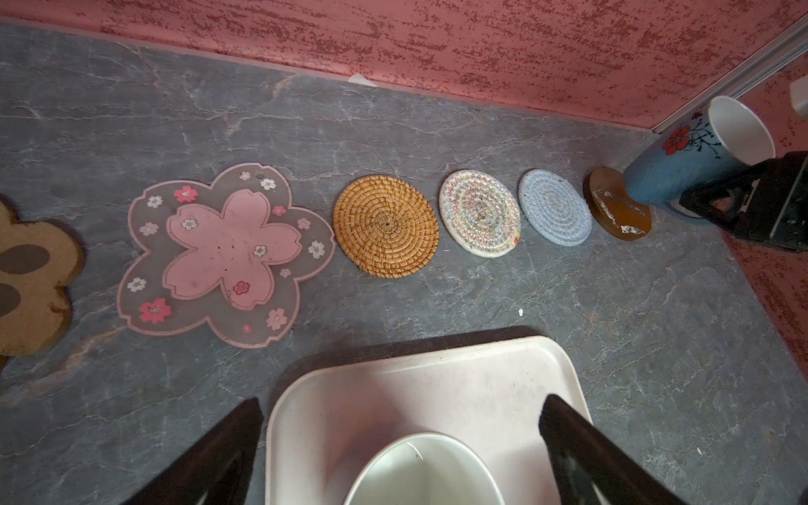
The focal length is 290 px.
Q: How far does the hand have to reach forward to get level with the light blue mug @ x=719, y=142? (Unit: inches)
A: 8.7
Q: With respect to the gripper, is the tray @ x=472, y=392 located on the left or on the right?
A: right
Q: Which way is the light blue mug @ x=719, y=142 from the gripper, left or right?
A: right
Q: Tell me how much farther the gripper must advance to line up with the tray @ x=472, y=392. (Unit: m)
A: 0.107
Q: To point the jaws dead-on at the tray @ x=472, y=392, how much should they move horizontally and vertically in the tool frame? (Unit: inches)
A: 2.5 right, 4.9 down
